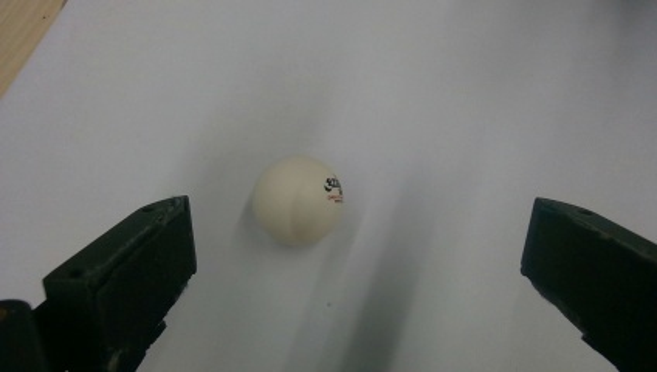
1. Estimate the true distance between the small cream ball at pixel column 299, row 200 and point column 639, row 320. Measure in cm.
10.6 cm
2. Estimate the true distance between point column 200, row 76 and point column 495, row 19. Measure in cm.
18.4 cm
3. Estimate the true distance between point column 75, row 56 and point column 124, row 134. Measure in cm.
8.3 cm
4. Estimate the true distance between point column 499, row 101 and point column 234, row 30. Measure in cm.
17.1 cm
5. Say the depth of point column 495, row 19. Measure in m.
0.198 m
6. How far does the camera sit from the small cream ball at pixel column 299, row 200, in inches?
5.5 in
